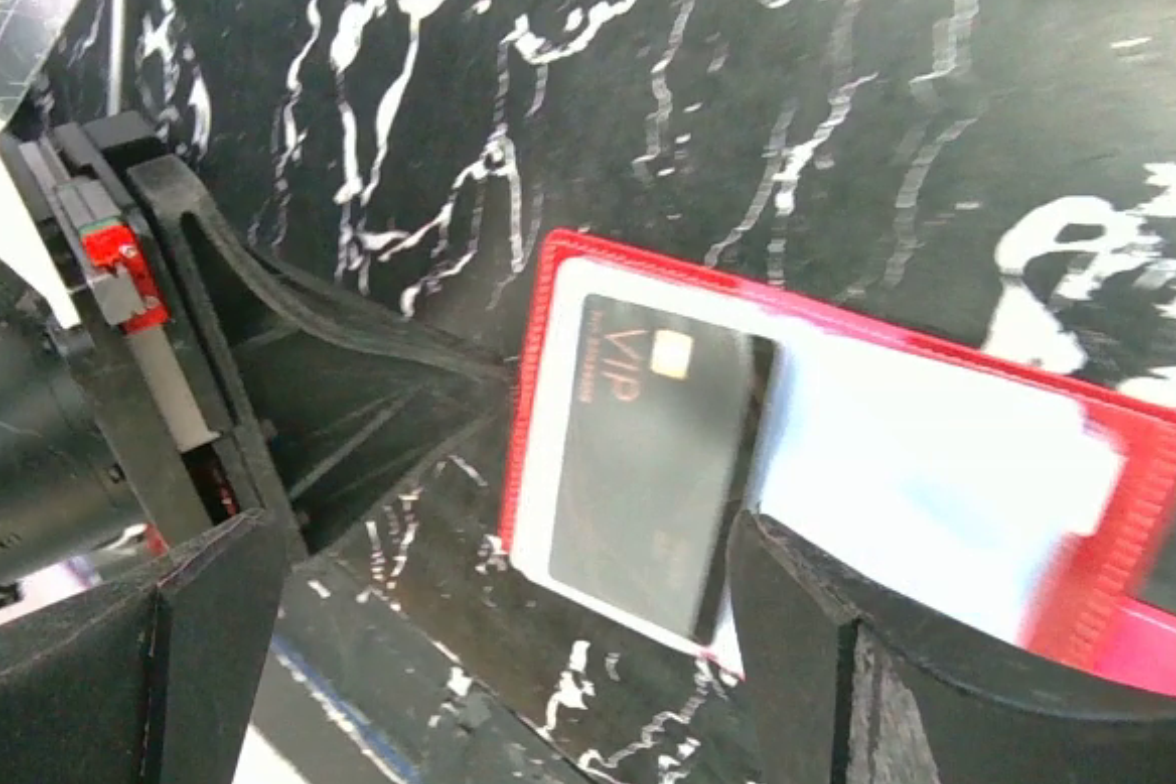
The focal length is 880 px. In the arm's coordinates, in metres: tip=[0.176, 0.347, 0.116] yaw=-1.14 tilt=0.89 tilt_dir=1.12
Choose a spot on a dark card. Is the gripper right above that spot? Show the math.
Dark card: pixel (651, 458)
Spot straight below the gripper: (724, 436)
Gap right in the picture ≈ -0.019 m
Gap up in the picture ≈ -0.009 m
Picture right, in the arm's axes = (cos(yaw), sin(yaw)) = (cos(-1.14), sin(-1.14)) = (0.418, -0.909)
Picture up, in the arm's axes = (-sin(yaw), cos(yaw)) = (0.909, 0.418)
Move = gap right · picture right + gap up · picture up = -0.019 · (0.418, -0.909) + (-0.009) · (0.909, 0.418) = (-0.016, 0.014) m
Target = tip + move = (0.176, 0.347) + (-0.016, 0.014) = (0.160, 0.361) m
Distance to move = √((-0.016)² + 0.014²) = 0.021 m
Lined up (within 0.02 m)? 0.021 ≥ 0.02, so no
